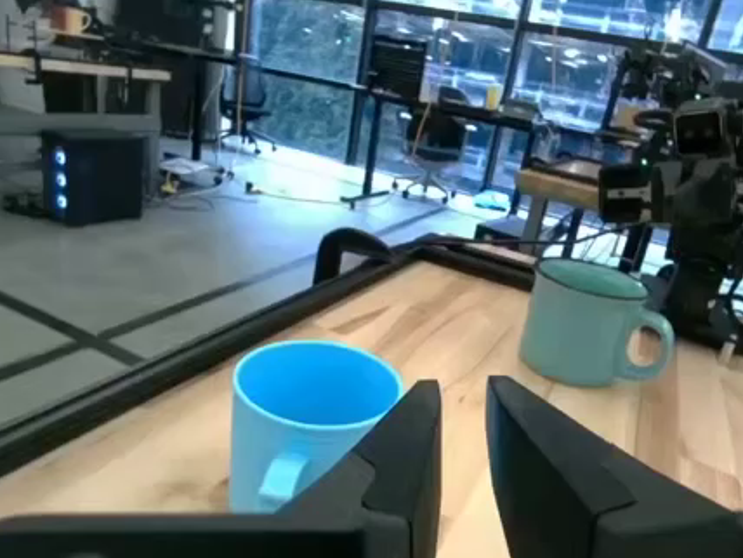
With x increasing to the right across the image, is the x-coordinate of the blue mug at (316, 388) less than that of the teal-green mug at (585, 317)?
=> yes
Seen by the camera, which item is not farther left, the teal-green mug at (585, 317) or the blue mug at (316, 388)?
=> the teal-green mug
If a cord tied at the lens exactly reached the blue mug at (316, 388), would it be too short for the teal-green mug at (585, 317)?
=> yes
